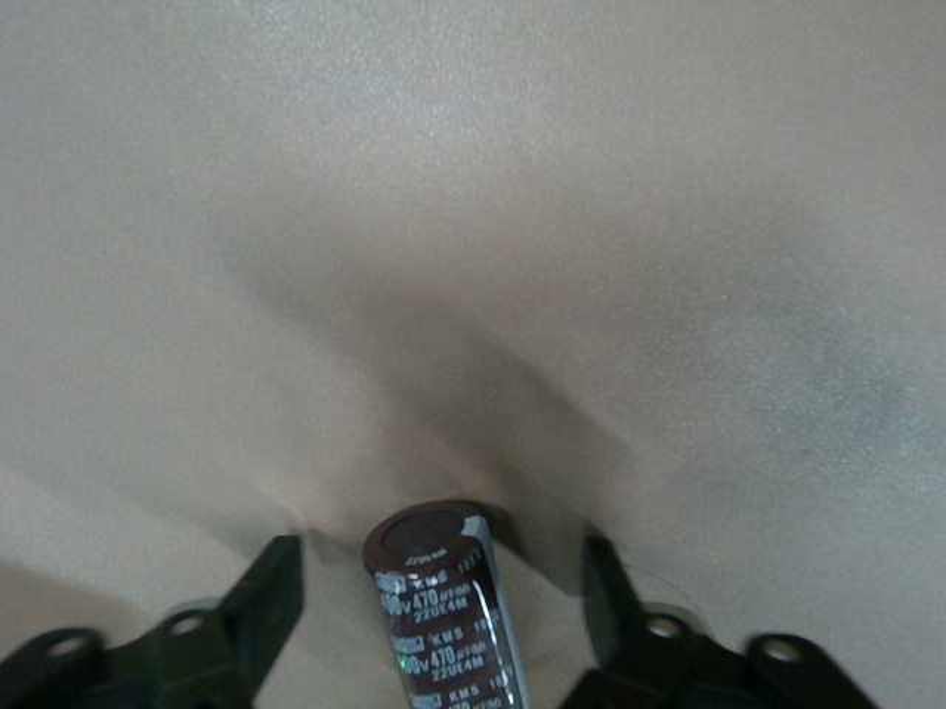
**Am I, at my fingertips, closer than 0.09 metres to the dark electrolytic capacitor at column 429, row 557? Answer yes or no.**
yes

